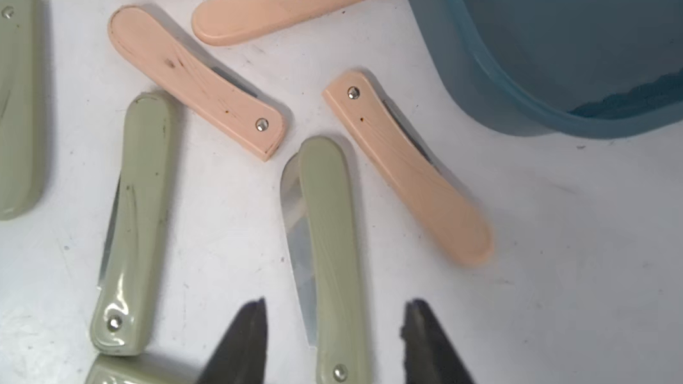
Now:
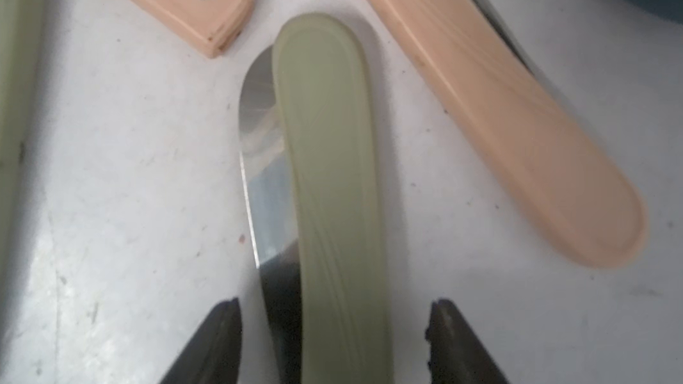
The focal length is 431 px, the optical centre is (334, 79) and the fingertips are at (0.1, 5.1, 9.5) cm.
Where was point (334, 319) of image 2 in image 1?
[333, 301]
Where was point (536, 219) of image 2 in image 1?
[438, 243]
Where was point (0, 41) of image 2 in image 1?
[160, 157]
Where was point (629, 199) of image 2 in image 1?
[484, 231]
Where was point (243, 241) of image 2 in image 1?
[283, 261]
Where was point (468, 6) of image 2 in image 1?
[397, 130]
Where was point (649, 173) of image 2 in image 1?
[501, 216]
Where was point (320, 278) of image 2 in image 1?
[325, 279]
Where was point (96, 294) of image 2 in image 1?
[205, 293]
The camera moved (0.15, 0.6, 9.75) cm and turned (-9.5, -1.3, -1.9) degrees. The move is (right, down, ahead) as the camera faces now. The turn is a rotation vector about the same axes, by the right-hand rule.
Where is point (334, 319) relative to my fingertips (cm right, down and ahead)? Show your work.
Match in image 1: (333, 301)
Lens distortion: small, but non-square pixels can throw off triangulation
Depth by eye: about 9.3 cm
Right of the camera: about 0.0 cm
Down from the camera: about 4.8 cm
From the fingertips = (right, down, depth) - fingertips = (0.0, 4.8, 9.3) - (0.1, 5.1, 9.5) = (-0.1, -0.3, -0.2) cm
Between the fingers? yes
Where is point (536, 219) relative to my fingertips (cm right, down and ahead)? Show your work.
Match in image 1: (438, 243)
Lens distortion: small
With the camera's turn undone = (438, 243) rotated by (9.5, 1.3, 1.9) degrees = (439, 169)
Disparity in x = 439 - 536 = -97 px
Pixels from centre = 439 - 334 = 105 px
Depth = (focal length * move right - pixels from centre * move ahead) / disparity = (431 * 0.15 - 105 * 9.75) / (-97) = (64.65 - 1023.75) / (-97) = -959.1 / (-97) = 9.9 cm
Right of the camera: about 4.6 cm
Down from the camera: about 3.0 cm
From the fingertips = (right, down, depth) - fingertips = (4.6, 3.0, 9.9) - (0.1, 5.1, 9.5) = (4.5, -2.1, 0.4) cm
Between the fingers? maybe
